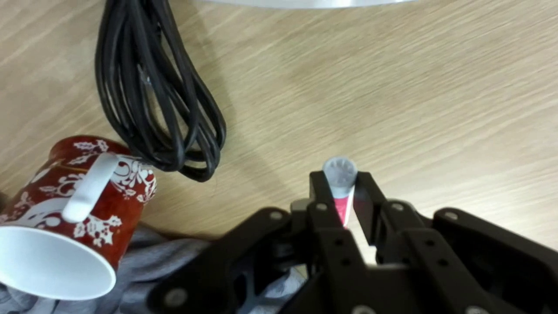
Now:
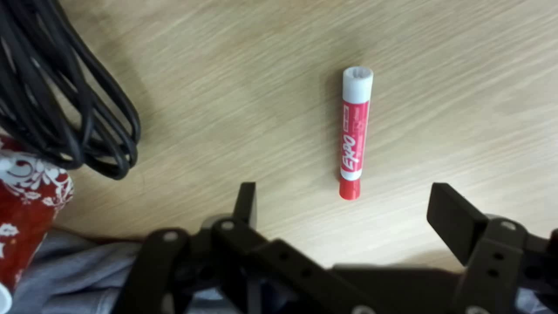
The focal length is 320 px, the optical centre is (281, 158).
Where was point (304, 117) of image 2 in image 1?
[368, 131]
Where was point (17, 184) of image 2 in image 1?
[120, 182]
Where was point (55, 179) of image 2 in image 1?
[145, 178]
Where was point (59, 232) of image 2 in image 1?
[138, 226]
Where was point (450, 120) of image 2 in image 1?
[510, 137]
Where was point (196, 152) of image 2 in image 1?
[266, 159]
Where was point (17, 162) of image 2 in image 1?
[119, 163]
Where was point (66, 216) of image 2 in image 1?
[146, 212]
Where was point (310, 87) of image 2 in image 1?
[377, 103]
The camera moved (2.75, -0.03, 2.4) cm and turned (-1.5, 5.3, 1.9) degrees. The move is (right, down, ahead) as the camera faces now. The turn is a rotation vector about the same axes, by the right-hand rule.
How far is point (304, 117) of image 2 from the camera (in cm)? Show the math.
Same point in image 1: (368, 131)
Lens distortion: small
With the camera's turn undone = (368, 131) rotated by (1.5, -5.3, -1.9) degrees = (336, 121)
Disparity in x = 336 - 304 = 32 px
Pixels from centre = 336 - 281 = 55 px
Depth = (focal length * move right - pixels from centre * move ahead) / disparity = (320 * 2.75 - 55 * 2.4) / 32 = (880 - 132) / 32 = 748 / 32 = 23.4 cm
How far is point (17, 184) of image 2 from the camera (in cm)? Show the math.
Same point in image 1: (120, 182)
Lens distortion: small
With the camera's turn undone = (120, 182) rotated by (1.5, -5.3, -1.9) degrees = (82, 181)
Disparity in x = 82 - 17 = 65 px
Pixels from centre = 82 - 281 = -199 px
Depth = (focal length * move right - pixels from centre * move ahead) / disparity = (320 * 2.75 - (-199) * 2.4) / 65 = (880 - (-477.6)) / 65 = 1357.6 / 65 = 20.9 cm
